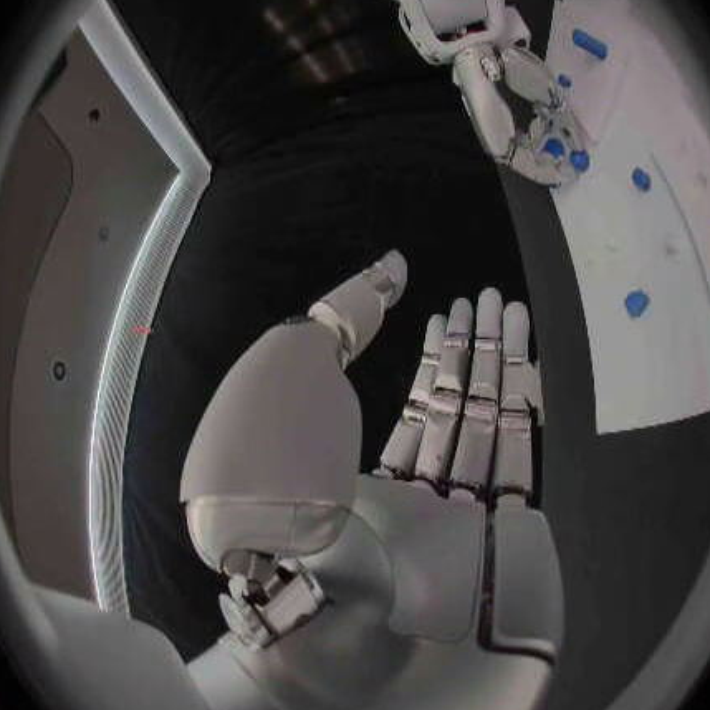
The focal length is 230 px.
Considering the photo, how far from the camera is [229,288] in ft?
3.000

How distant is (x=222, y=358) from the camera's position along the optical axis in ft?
2.675

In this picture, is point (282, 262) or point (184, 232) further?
point (184, 232)

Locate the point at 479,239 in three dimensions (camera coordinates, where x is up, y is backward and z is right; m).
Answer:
(0.316, -0.662, 0.421)

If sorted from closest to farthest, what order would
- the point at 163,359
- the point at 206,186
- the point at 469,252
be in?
1. the point at 469,252
2. the point at 163,359
3. the point at 206,186

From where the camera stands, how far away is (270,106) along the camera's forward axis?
3.498 feet

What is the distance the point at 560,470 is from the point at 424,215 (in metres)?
0.760

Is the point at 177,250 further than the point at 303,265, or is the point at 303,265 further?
the point at 177,250

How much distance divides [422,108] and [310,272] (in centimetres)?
105.0

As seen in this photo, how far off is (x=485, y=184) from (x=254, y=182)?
1.236 metres

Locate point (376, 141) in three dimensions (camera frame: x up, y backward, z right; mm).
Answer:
(870, -955, 101)

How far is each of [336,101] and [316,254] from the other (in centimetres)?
94.7

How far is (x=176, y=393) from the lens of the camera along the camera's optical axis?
834 mm

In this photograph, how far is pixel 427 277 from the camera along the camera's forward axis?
0.674 metres

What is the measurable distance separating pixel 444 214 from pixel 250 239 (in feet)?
2.830

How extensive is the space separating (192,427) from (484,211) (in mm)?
1310

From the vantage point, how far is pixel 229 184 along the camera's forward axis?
48.33 inches

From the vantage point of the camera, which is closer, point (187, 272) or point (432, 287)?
point (432, 287)

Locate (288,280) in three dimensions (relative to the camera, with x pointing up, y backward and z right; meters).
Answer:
(0.226, -0.828, -0.253)

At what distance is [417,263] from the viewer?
0.698 m

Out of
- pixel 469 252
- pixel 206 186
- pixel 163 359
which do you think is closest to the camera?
pixel 469 252

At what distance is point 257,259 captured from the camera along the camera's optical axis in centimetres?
91.6

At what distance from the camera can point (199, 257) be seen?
1068mm
